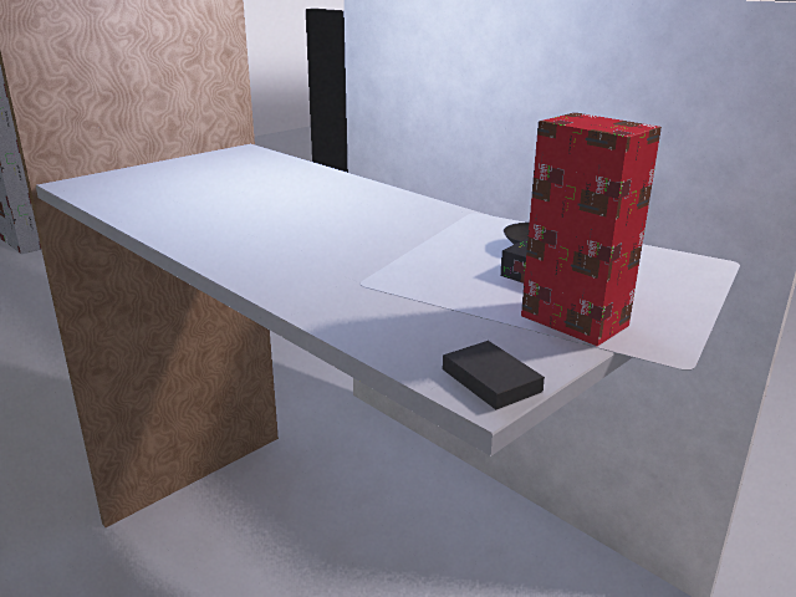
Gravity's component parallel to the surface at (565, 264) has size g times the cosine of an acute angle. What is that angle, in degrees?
0

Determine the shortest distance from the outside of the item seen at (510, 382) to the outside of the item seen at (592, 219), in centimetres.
11.1

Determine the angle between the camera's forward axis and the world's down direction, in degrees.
65

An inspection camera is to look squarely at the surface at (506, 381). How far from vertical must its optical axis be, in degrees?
0

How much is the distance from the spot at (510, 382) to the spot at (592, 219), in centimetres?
21.8

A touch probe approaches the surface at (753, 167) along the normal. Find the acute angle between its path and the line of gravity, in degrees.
90

